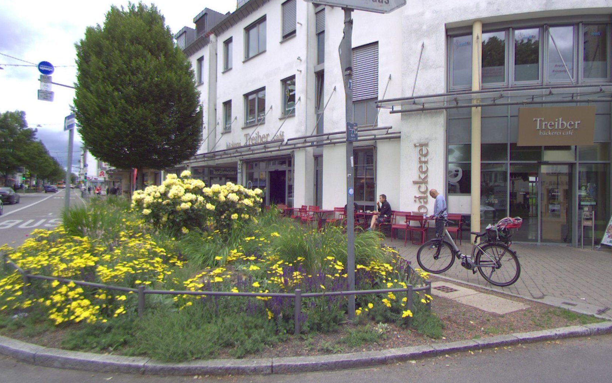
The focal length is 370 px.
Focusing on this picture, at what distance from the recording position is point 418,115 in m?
11.0

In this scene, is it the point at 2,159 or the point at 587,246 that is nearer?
the point at 587,246

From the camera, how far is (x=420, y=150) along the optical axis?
1095 centimetres

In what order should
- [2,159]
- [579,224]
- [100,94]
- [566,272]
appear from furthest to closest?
1. [2,159]
2. [100,94]
3. [579,224]
4. [566,272]

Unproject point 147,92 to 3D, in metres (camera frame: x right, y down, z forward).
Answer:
(-5.91, -3.52, 13.69)

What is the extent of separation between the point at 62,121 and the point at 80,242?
2.84 metres

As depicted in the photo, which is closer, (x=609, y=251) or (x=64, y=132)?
(x=64, y=132)

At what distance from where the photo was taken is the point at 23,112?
161 feet

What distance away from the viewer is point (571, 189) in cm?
1007

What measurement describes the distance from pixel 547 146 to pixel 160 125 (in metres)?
15.2

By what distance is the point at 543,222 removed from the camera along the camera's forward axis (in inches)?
472

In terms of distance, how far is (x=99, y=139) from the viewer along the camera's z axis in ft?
44.0

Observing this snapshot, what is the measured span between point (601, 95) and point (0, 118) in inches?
2257

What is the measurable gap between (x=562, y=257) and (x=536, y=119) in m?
3.62

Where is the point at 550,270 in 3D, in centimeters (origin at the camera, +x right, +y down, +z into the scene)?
(480, 149, 706)

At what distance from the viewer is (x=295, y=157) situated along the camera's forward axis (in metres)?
14.9

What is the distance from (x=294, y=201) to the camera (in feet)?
48.9

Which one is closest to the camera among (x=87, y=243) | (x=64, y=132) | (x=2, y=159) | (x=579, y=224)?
(x=87, y=243)

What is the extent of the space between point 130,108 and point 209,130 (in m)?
8.46

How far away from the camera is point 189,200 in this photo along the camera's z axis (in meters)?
6.71

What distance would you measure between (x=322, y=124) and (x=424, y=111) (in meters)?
4.02

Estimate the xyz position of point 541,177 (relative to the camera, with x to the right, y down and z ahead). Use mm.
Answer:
(7887, -446, 12008)

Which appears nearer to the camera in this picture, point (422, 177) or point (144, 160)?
point (422, 177)
